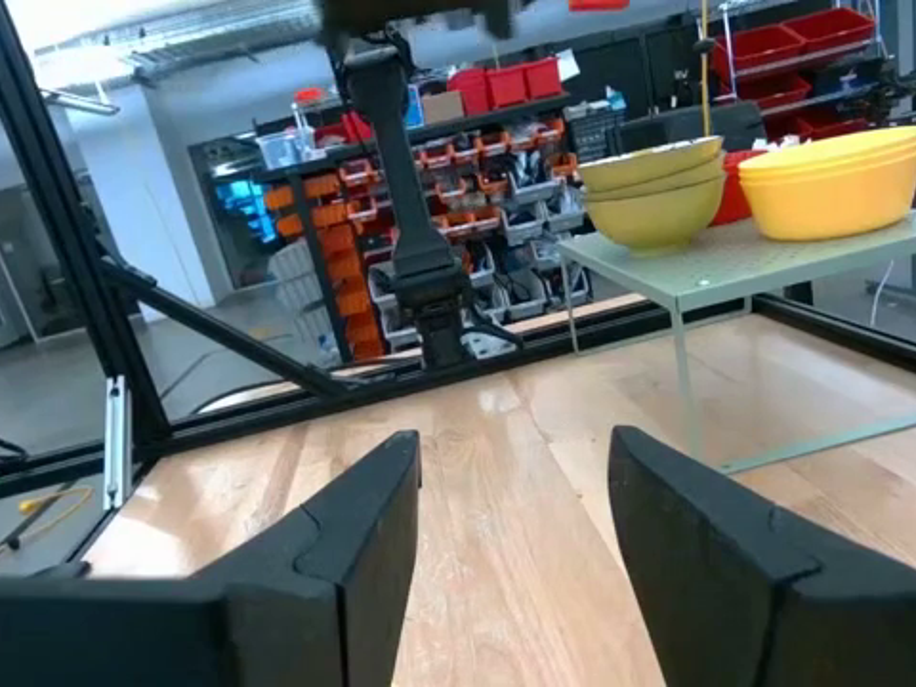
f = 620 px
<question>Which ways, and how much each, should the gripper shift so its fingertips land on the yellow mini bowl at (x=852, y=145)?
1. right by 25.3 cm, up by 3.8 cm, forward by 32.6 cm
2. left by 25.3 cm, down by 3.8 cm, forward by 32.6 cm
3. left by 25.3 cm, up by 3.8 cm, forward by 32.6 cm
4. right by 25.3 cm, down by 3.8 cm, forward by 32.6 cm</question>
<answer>1.</answer>
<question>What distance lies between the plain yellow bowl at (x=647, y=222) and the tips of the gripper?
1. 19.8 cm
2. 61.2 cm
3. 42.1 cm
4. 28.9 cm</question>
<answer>3.</answer>
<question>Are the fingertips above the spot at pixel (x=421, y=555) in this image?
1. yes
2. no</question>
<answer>1.</answer>
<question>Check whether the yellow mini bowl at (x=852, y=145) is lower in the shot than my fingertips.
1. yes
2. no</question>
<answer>2.</answer>
